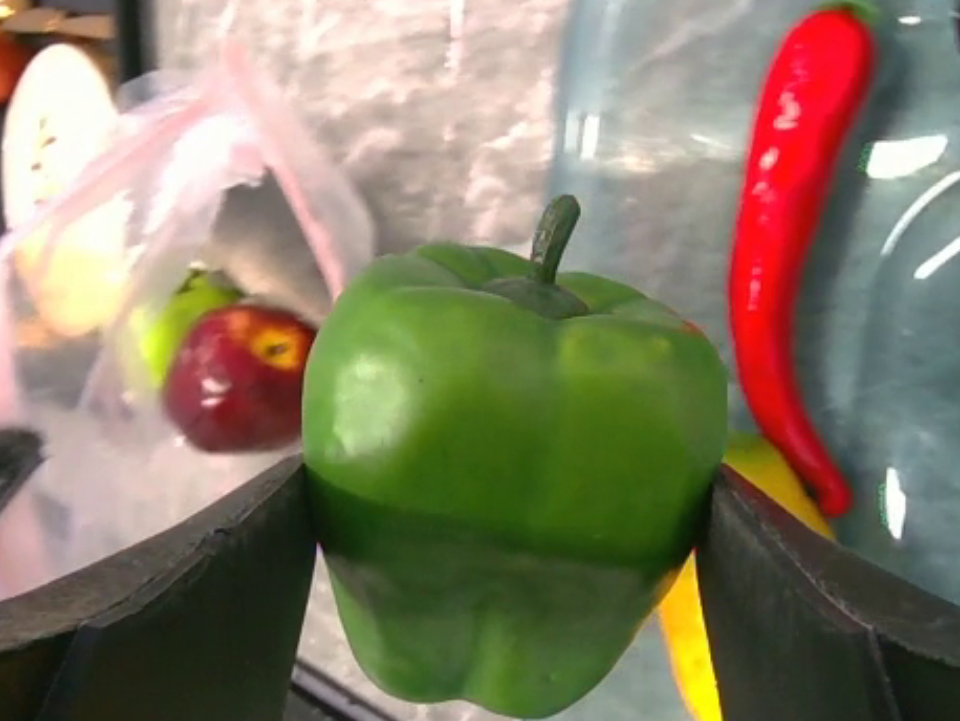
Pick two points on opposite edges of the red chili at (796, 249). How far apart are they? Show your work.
Real size ~ 14.0 cm
Endpoints: (785, 457), (809, 16)
Size in the image = sqrt((809 - 785)**2 + (457 - 16)**2) = 442 px
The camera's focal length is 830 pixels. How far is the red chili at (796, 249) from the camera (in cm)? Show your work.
Distance from the camera = focal length * real size / size in the image = 830 * 14.0 / 442 = 26.3 cm
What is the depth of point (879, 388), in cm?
27.4
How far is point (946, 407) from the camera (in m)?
0.26
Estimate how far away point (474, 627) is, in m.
0.14
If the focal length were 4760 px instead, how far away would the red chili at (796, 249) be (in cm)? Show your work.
Distance from the camera = focal length * real size / size in the image = 4760 * 14.0 / 442 = 150.8 cm
